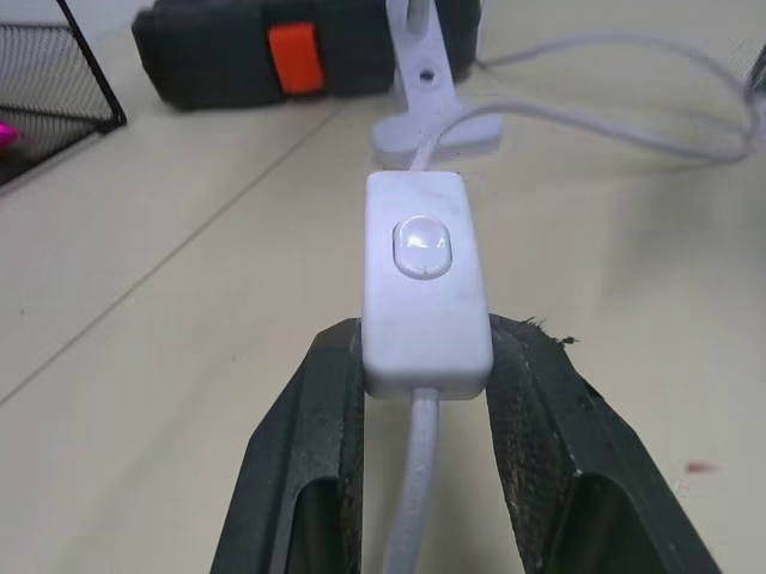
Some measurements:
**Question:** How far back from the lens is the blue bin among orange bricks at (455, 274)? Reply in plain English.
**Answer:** The camera can't see the blue bin among orange bricks from here.

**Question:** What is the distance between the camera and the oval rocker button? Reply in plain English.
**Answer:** Looks like 94 millimeters.

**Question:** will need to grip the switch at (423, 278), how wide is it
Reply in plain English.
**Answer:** Around 22 millimeters, I'd say.

